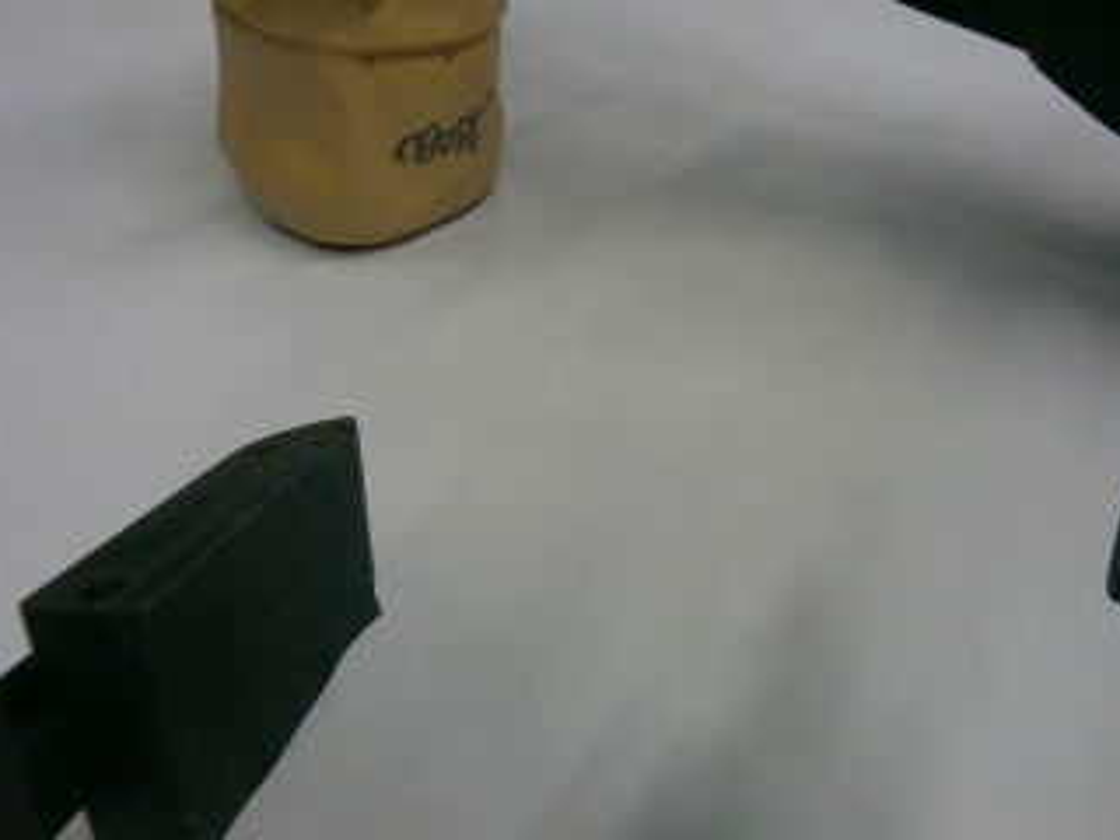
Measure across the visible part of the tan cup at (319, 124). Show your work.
Real span ≈ 8.0 cm
Opposite edges: (218, 124), (502, 124)
Span in the image = 502 - 218 = 284 px
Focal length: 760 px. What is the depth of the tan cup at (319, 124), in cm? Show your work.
Depth = focal length * real span / span in the image = 760 * 8.0 / 284 = 21.4 cm
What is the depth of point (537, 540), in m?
0.175
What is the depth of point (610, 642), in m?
0.162
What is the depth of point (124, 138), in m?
0.248
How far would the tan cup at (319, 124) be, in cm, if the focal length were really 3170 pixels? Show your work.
Depth = focal length * real span / span in the image = 3170 * 8.0 / 284 = 89.3 cm
